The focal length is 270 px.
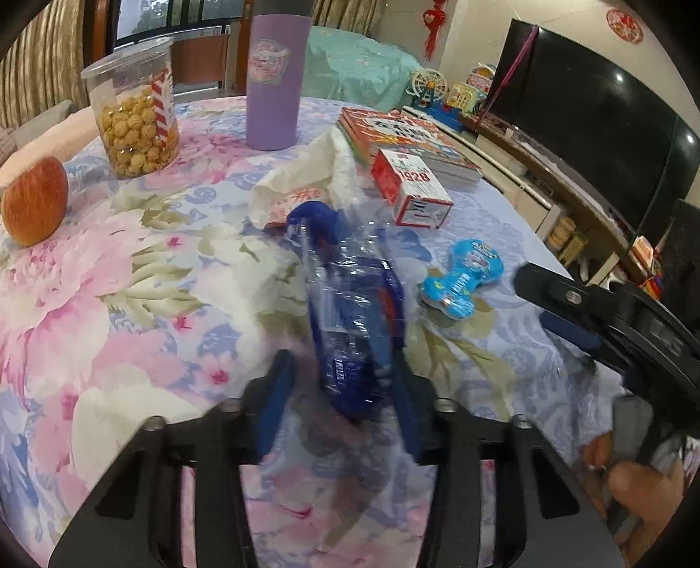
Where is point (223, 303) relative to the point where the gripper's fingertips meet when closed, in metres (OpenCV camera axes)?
(-0.060, -0.026, 0.005)

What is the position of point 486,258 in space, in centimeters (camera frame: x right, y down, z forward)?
(11.4, -2.2, 18.3)

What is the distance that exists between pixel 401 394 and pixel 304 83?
203.5 cm

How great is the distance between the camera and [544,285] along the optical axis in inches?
4.02

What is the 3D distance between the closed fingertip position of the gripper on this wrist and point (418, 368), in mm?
43

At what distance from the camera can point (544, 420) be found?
0.391ft

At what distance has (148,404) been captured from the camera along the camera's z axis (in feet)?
0.317

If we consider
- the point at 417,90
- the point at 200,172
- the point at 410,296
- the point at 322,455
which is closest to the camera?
the point at 322,455

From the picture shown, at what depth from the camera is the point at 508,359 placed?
0.143 meters

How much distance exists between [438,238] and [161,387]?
22.1 centimetres

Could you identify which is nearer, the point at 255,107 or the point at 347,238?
the point at 347,238

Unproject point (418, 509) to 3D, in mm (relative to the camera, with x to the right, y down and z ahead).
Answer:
(37, 101, 87)

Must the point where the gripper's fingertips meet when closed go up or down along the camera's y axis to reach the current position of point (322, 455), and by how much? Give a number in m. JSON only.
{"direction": "down", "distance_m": 0.038}

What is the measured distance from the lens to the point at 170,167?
230 millimetres

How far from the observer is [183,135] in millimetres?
282

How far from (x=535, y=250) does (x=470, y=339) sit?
177mm

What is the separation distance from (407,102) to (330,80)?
1.761 ft

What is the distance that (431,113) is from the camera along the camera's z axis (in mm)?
1381

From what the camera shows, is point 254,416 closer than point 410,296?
Yes

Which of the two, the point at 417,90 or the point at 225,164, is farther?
the point at 417,90

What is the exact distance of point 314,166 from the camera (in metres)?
0.159

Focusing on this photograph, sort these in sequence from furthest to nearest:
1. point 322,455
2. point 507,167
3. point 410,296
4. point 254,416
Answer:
point 507,167 > point 410,296 > point 322,455 > point 254,416

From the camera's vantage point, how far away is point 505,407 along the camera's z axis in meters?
0.124

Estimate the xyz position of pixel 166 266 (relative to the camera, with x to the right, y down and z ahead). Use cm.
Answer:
(-10.6, -1.3, 14.5)

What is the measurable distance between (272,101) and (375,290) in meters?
0.245

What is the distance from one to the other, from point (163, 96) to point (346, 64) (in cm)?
171.3

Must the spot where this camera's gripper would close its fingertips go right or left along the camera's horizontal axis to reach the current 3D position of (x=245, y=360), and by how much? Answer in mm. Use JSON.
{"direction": "left", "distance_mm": 43}
